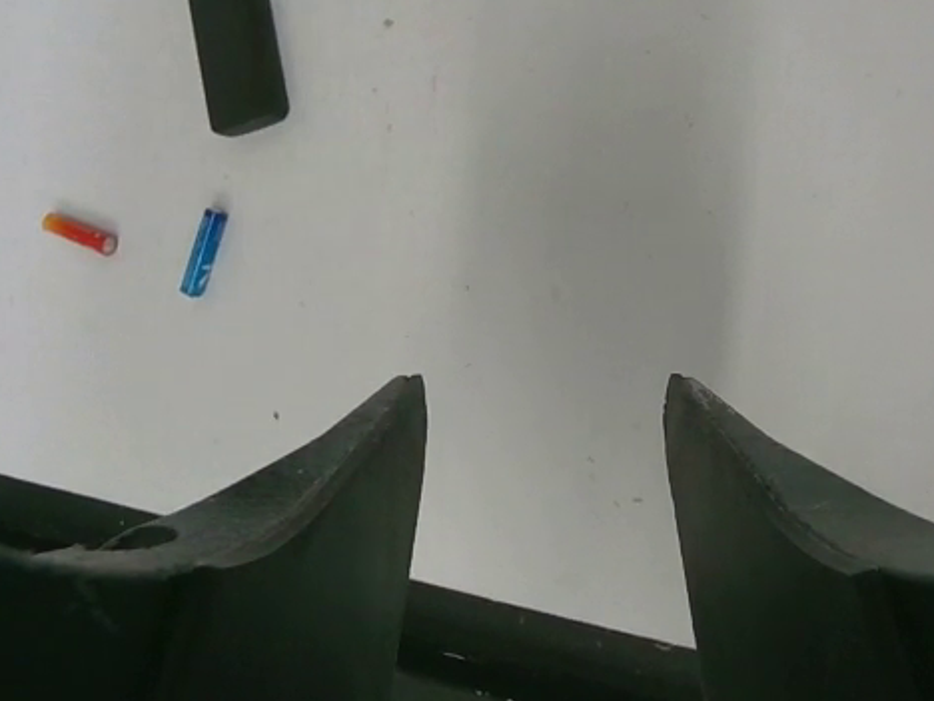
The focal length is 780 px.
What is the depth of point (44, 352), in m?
0.416
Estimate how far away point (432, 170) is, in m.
0.342
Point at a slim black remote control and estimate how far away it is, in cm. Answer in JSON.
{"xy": [232, 20], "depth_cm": 35.8}
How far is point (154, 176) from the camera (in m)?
0.390
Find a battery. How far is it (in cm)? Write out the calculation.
Pixel: (214, 220)
Edge pixels: (190, 297), (217, 211)
Size in pixels = sqrt((217 - 190)^2 + (297 - 211)^2) = 90 px
True size: about 4.3 cm
Depth = focal length * true size / size in pixels = 780 * 4.3 / 90 = 37.3 cm
